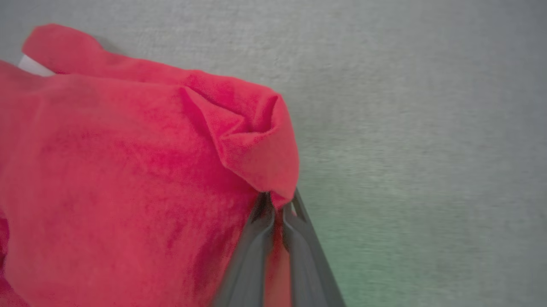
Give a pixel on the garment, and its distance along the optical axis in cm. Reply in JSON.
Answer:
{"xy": [128, 170], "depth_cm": 11.6}

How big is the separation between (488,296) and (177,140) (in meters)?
0.196

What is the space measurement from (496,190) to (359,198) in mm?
84

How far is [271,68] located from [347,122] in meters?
0.061

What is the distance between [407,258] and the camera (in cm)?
11.5

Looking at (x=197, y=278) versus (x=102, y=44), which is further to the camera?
(x=102, y=44)

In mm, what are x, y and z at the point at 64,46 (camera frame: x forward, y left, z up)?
(129, 136, 69)

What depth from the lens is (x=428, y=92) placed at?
5.23 inches

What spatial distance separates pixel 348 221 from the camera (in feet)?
0.394

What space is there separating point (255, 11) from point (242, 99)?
3.29 inches

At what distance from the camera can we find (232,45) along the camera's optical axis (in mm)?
147

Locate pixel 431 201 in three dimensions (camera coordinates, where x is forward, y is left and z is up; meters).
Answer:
(0.120, -0.092, -0.029)

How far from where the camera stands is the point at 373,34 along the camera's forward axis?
14.4 cm

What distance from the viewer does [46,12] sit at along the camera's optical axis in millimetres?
163

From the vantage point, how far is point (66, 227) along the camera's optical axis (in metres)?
0.110

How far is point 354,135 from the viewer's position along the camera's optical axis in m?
0.129
